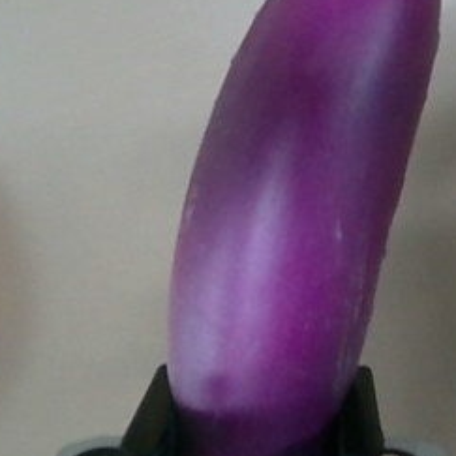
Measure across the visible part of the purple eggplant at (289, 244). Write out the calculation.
Real size ≈ 3.6 cm
Edge pixels: (182, 221), (380, 264)
Apparent size = √((380 − 182)² + (264 − 221)²) = 203 px
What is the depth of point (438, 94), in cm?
28.6
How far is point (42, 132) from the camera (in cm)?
32.4
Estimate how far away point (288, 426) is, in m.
0.12
